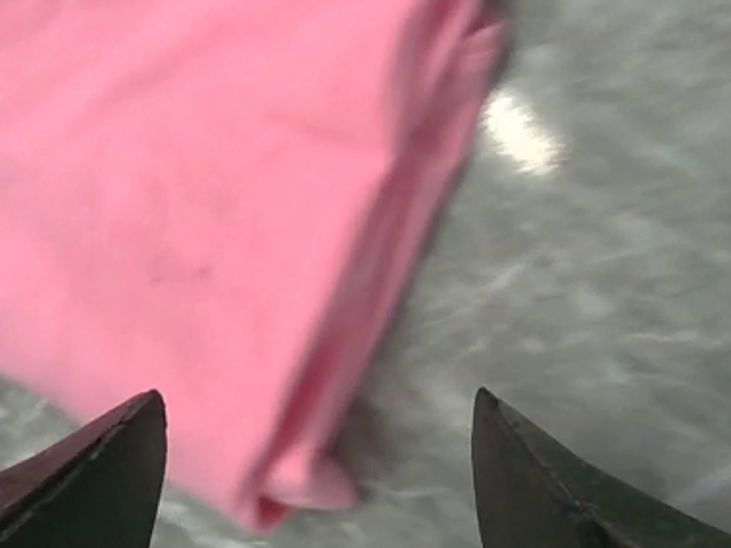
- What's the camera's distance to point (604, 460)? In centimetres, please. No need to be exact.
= 20
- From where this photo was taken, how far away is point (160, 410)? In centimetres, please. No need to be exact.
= 14
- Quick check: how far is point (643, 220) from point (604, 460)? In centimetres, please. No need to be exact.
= 7
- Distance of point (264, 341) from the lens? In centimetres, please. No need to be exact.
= 20
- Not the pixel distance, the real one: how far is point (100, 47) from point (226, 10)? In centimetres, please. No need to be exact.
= 5
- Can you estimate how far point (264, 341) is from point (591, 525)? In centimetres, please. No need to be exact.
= 13
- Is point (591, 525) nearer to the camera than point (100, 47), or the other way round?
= point (591, 525)
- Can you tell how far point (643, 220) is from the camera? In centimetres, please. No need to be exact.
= 20
